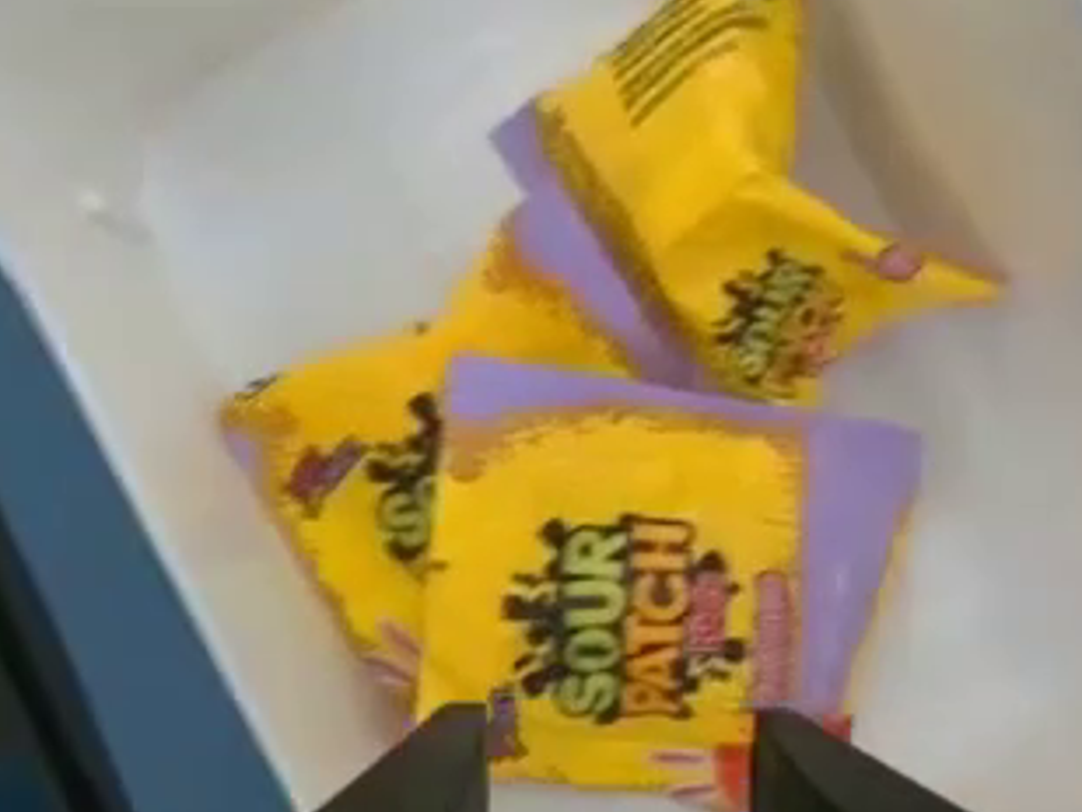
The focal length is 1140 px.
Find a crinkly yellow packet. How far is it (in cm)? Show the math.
Position in the image: (649, 148)
Edges: (647, 21), (829, 357)
Size in the image = sqrt((829 - 647)**2 + (357 - 21)**2) = 382 px
Physical size ~ 5.9 cm
Distance = focal length * physical size / size in the image = 1140 * 5.9 / 382 = 17.6 cm
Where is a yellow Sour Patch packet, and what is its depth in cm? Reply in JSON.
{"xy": [330, 428], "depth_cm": 20.1}
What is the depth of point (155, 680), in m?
0.223
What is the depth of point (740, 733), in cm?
19.7
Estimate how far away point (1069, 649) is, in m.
0.202
